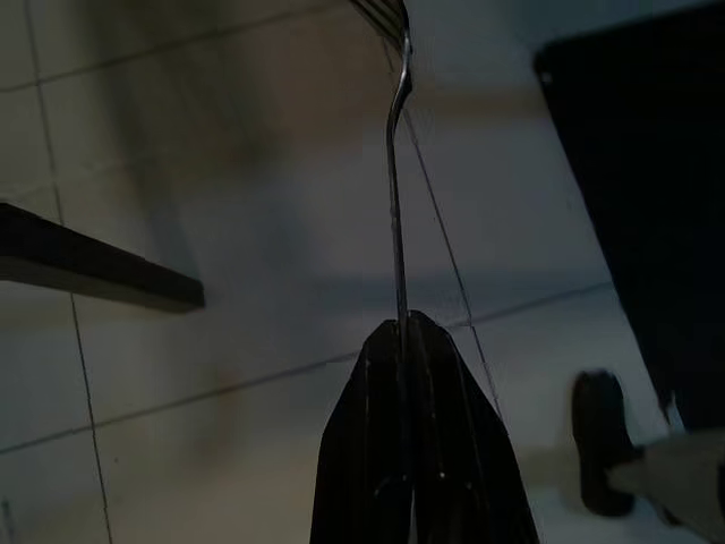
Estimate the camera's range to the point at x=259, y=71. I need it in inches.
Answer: 32.2in
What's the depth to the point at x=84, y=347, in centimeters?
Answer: 69.6cm
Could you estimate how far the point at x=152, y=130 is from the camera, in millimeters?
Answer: 800mm
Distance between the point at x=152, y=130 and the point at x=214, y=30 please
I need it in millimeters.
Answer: 221mm
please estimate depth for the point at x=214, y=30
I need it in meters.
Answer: 0.836m
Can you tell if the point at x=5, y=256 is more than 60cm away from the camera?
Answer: no
